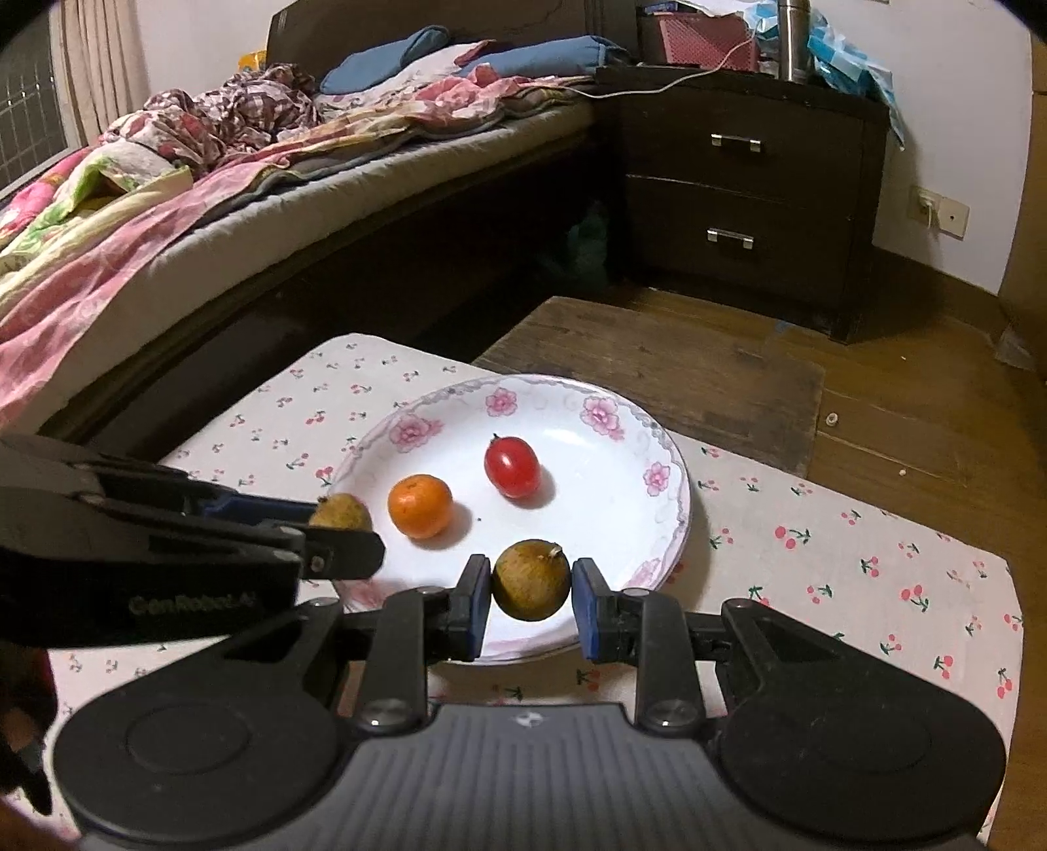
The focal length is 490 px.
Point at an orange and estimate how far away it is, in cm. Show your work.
Position in the image: (419, 501)
Endpoints: (390, 516), (451, 496)
Apparent size = √((451 − 390)² + (516 − 496)²) = 64 px
Actual size ≈ 3.4 cm
Depth = focal length × actual size / apparent size = 490 × 3.4 / 64 = 26.0 cm
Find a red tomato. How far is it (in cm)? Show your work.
Position in the image: (510, 462)
Endpoints: (512, 437), (512, 498)
Apparent size = 498 − 437 = 61 px
Actual size ≈ 3.3 cm
Depth = focal length × actual size / apparent size = 490 × 3.3 / 61 = 26.5 cm
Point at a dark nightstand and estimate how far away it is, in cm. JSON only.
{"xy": [750, 184], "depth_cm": 73.1}
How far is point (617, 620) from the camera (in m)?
0.100
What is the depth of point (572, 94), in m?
0.725
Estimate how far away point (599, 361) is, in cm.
39.2
